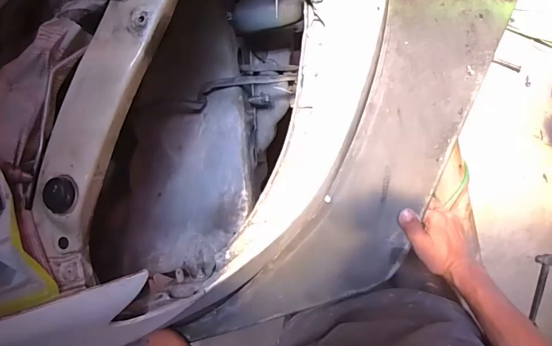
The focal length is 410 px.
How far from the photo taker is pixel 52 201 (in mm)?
350

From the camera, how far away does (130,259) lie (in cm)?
54.6

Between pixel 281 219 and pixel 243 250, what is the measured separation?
65mm

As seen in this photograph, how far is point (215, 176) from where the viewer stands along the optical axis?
59.4cm

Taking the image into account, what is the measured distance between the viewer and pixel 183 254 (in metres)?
0.576

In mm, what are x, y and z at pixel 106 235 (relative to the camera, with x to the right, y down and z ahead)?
(-239, 71, 537)

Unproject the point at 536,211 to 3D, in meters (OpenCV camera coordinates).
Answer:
(0.975, 0.115, 1.334)

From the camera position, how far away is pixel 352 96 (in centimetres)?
54.1

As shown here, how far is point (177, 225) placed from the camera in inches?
23.11

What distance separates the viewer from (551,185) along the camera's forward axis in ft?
4.268

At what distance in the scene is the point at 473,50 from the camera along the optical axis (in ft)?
1.738

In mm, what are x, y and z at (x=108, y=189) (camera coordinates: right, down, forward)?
(-240, 11, 552)

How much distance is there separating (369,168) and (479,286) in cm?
22.6

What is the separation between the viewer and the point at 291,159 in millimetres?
546

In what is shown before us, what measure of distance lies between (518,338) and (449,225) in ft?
0.669
